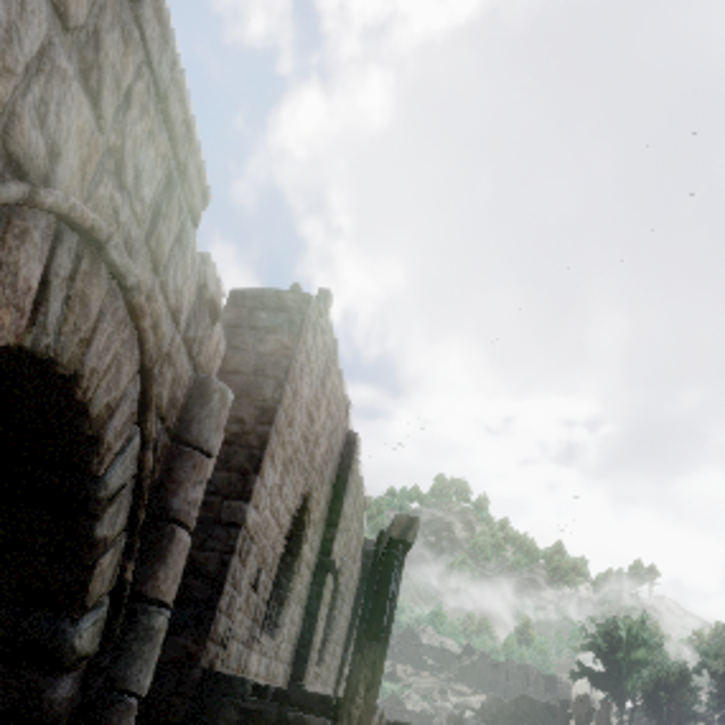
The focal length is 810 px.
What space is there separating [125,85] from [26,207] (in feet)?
3.67

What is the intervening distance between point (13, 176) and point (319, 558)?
17920 mm

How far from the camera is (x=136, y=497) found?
6.10m

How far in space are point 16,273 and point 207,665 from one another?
8500 millimetres

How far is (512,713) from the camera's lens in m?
79.2

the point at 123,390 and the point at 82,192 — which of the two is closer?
the point at 82,192

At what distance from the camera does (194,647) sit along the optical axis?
10678 millimetres

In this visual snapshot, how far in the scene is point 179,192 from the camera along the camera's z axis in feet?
18.4

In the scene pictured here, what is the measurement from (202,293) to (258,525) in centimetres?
611

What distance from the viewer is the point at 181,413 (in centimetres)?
706

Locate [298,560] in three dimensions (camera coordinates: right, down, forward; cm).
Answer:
(-130, 425, 1811)

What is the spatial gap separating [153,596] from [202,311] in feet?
7.48

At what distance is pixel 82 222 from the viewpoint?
401 cm

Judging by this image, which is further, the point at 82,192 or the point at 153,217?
the point at 153,217

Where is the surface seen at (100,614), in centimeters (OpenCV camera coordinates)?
(-181, 175, 600)

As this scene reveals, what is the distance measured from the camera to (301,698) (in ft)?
34.8

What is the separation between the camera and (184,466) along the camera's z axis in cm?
694

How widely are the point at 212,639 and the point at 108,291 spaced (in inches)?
290

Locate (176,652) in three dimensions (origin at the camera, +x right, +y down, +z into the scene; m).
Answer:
(-2.28, 3.61, 10.67)

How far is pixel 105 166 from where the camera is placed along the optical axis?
4.36m
